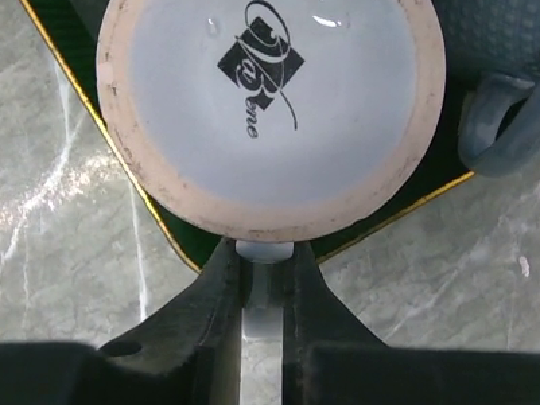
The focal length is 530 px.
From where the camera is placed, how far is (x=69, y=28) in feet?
0.609

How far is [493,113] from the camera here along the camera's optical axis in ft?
0.573

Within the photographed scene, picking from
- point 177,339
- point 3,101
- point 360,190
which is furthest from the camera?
point 3,101

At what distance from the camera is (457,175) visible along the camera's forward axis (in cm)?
18.3

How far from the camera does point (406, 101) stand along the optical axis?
0.334ft

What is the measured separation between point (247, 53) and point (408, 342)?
15.5 cm

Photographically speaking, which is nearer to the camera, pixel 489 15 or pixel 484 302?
pixel 489 15

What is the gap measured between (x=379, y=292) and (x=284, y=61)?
0.436 feet

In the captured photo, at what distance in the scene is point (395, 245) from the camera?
0.211 metres

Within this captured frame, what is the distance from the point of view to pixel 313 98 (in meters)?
0.106

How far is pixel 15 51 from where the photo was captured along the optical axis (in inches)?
7.80

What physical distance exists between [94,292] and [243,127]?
13.5 cm

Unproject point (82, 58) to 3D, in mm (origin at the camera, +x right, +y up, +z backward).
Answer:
(-65, 50, -185)

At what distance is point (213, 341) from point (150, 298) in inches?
5.55

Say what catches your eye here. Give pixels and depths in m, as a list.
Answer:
- base-up pale ceramic mug [271,69]: 0.106 m

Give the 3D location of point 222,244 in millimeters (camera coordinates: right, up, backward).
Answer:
(-12, -11, -136)

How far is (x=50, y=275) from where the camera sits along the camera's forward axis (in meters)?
0.211
